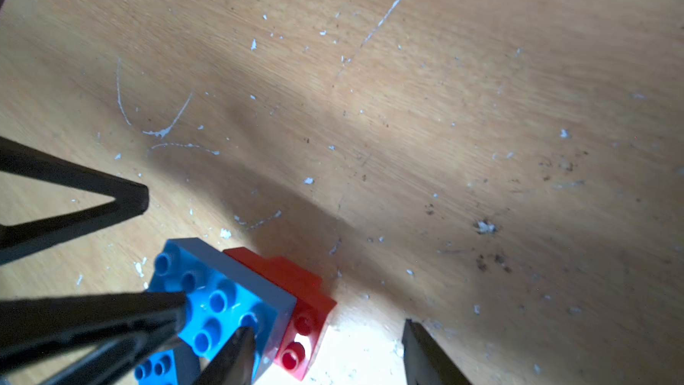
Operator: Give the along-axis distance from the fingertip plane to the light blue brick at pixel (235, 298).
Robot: 0.012 m
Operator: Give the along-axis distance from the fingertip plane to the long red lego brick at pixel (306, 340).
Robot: 0.011 m
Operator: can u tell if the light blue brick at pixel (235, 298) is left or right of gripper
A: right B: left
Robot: B: left
